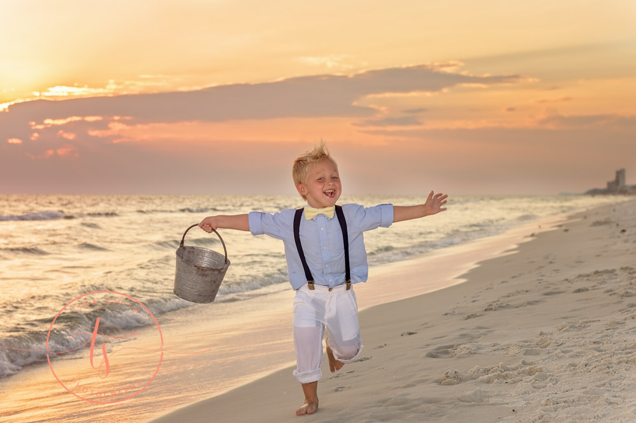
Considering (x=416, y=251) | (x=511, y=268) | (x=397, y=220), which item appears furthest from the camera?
(x=416, y=251)

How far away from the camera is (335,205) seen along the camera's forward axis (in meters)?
3.65

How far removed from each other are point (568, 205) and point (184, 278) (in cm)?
6229

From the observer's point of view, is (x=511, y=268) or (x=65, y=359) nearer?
(x=65, y=359)

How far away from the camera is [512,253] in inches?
538

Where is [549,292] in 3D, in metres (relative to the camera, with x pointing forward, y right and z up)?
(6.59, 2.79, -0.98)

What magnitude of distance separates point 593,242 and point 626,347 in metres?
9.98

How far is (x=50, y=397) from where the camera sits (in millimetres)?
4949

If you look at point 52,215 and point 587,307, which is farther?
point 52,215

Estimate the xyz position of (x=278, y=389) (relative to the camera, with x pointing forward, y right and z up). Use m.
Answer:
(4.53, -0.33, -1.48)

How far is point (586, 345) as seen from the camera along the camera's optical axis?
3951 mm

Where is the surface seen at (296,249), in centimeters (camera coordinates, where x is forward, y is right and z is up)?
(374, -15, -26)

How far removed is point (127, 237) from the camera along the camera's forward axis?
832 inches

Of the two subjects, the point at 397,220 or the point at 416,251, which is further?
the point at 416,251

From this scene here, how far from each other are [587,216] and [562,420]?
28792 millimetres

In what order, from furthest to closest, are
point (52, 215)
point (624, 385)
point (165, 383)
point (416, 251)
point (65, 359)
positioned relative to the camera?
point (52, 215) > point (416, 251) > point (65, 359) > point (165, 383) > point (624, 385)

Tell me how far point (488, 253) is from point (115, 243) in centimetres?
1228

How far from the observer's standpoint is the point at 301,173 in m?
3.73

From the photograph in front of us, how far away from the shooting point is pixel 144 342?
22.7 feet

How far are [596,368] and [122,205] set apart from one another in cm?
6195

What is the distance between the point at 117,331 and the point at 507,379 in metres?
5.77

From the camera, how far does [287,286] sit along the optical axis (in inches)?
453

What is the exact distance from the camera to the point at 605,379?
325cm
